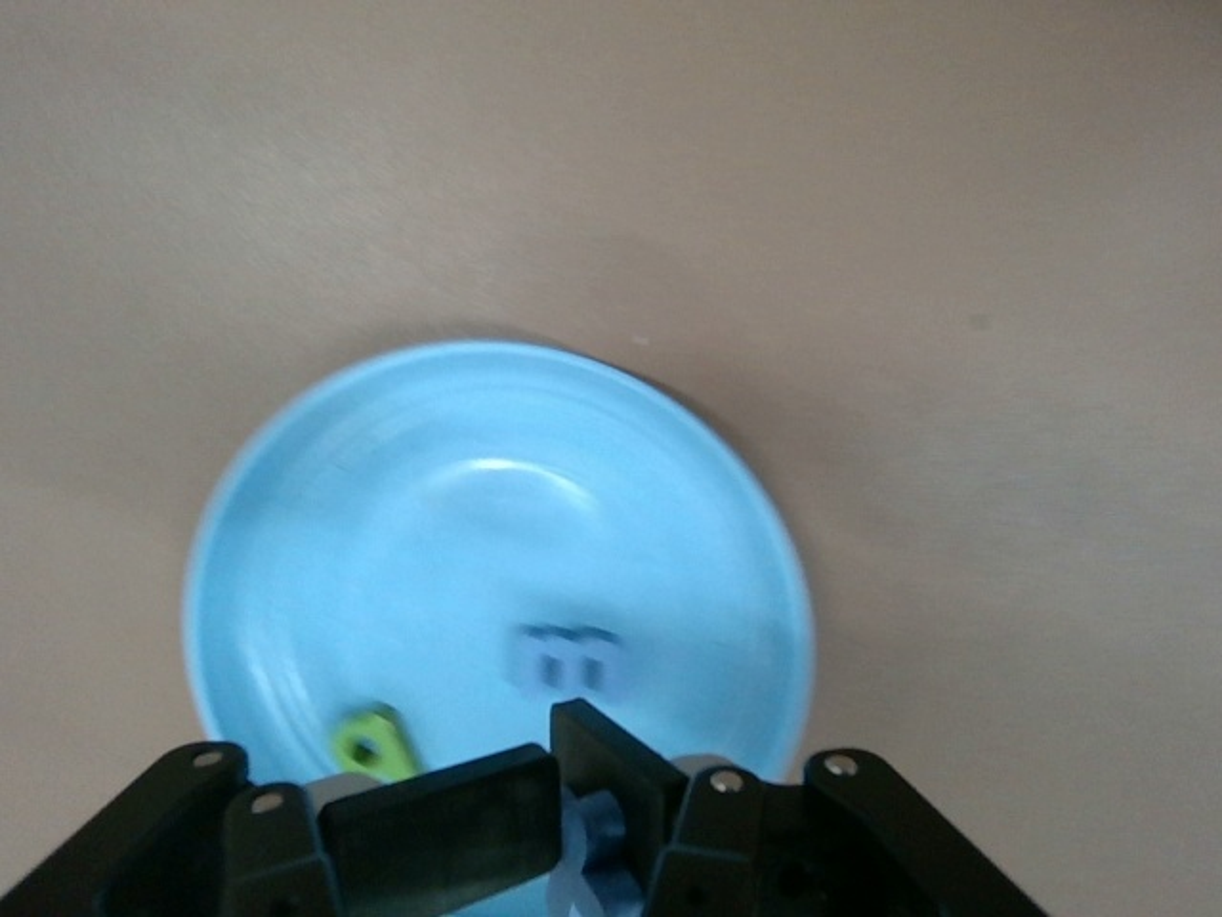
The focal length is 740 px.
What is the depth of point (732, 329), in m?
0.24
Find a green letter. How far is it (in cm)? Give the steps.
Pixel: (369, 742)
Opposite edges: (340, 762), (405, 735)
Span in pixels = sqrt((405 - 340)**2 + (762 - 735)**2) = 70 px
True span ~ 2.5 cm
Depth = focal length * true span / span in pixels = 740 * 2.5 / 70 = 26.4 cm
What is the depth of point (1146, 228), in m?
0.23
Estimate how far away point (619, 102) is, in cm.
23.0
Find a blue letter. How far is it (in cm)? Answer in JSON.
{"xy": [568, 656], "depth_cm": 25.1}
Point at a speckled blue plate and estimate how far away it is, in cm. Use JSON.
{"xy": [478, 440], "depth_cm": 23.8}
